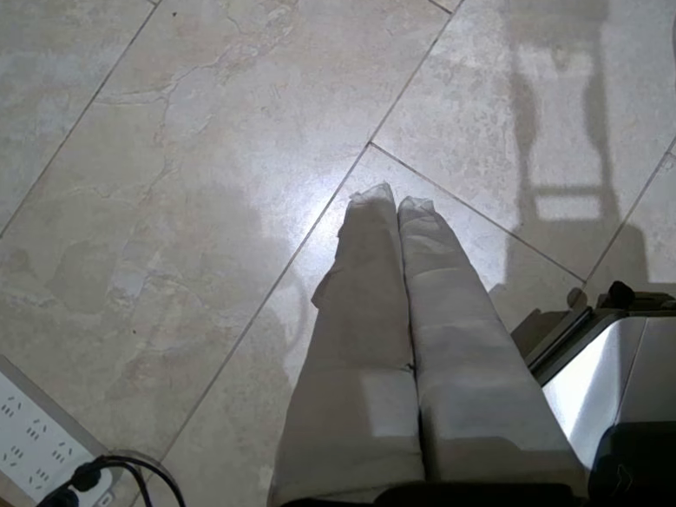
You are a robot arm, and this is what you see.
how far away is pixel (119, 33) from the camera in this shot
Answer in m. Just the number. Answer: 0.725
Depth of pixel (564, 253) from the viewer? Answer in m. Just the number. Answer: 0.722
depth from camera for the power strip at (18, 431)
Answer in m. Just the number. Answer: 0.693
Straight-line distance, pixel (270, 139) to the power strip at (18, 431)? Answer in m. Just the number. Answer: 0.476
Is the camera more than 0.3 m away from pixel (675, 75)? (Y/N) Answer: Y.
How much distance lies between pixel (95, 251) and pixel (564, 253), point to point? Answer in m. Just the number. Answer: 0.600
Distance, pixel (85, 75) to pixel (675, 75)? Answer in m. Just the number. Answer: 0.774
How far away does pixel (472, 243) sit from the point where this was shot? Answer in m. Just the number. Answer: 0.722
